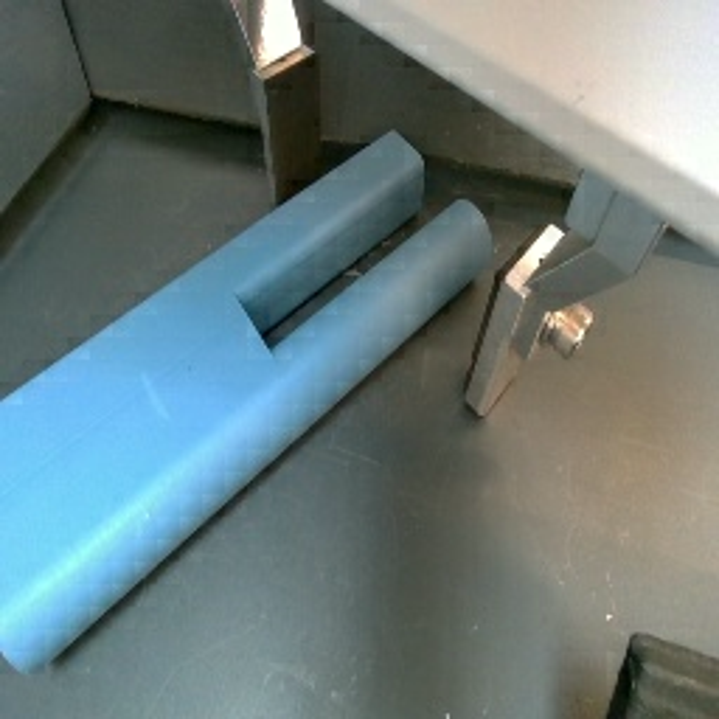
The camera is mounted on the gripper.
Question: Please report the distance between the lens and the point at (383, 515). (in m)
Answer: 0.12 meters

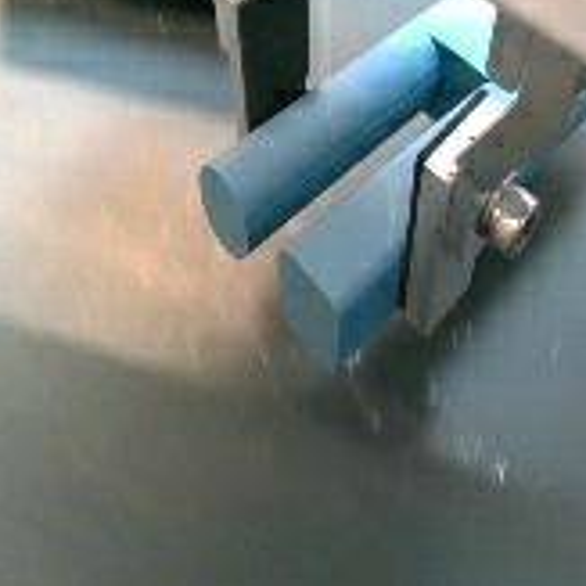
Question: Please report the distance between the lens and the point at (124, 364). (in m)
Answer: 0.16 meters

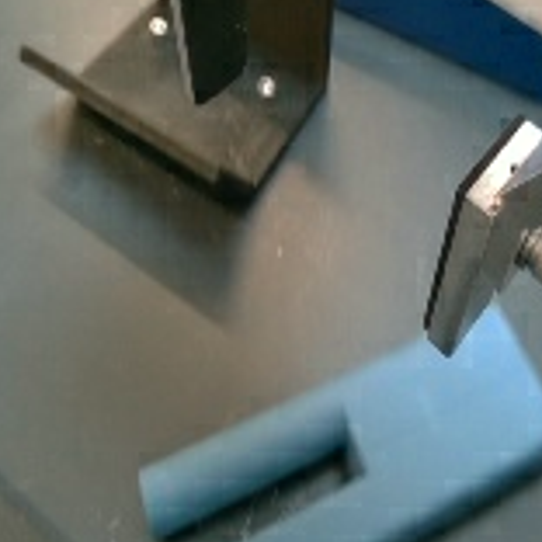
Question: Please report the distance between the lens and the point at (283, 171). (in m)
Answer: 0.28 meters

